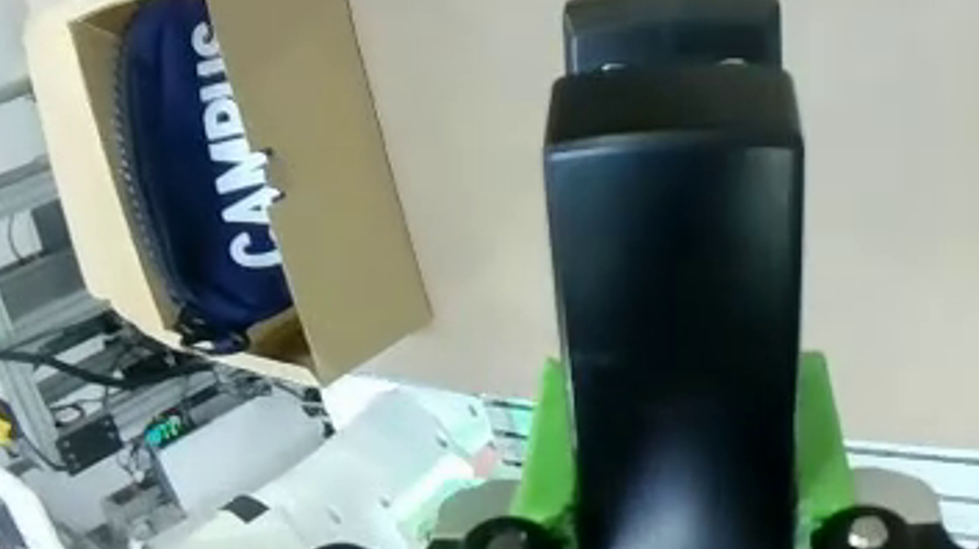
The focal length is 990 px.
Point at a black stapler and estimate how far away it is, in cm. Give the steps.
Pixel: (675, 234)
Opposite edges: (569, 371), (797, 371)
Apparent size = 797 - 569 = 228 px
Real size: about 2.5 cm
Distance = focal length * real size / apparent size = 990 * 2.5 / 228 = 10.9 cm
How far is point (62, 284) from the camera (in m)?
2.127
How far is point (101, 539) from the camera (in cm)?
200.9
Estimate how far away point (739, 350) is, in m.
0.107
